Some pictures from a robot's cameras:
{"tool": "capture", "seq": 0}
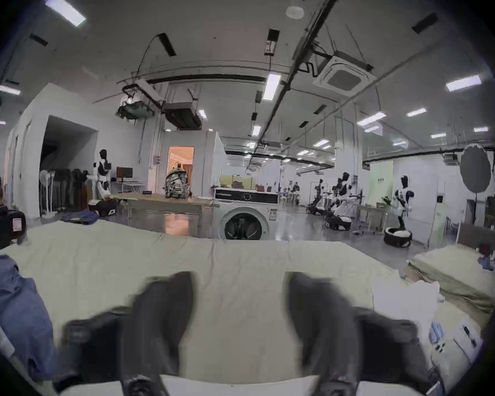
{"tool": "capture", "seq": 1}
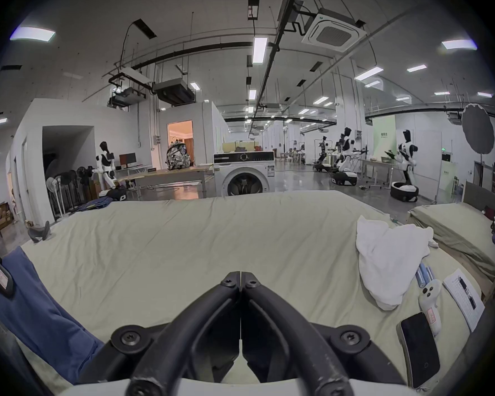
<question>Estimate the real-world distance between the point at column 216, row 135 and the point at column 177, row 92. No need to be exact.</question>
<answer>around 8ft</answer>
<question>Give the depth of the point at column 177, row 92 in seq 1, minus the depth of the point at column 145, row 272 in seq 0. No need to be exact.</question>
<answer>13ft</answer>
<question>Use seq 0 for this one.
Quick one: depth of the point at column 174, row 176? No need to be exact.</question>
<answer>around 4ft</answer>
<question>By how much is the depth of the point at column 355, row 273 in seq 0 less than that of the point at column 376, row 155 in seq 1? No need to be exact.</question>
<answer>11ft</answer>
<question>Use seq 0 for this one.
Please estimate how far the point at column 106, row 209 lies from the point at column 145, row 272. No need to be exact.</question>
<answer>around 12ft</answer>
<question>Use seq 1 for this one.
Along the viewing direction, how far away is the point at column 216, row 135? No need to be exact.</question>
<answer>around 21ft</answer>
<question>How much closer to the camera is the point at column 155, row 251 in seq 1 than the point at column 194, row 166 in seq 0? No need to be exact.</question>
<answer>19ft</answer>
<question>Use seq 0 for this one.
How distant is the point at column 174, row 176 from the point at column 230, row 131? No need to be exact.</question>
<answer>around 24ft</answer>
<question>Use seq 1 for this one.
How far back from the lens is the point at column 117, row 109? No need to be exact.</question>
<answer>around 13ft</answer>
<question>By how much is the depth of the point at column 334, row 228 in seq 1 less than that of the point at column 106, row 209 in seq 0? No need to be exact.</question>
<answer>7ft</answer>
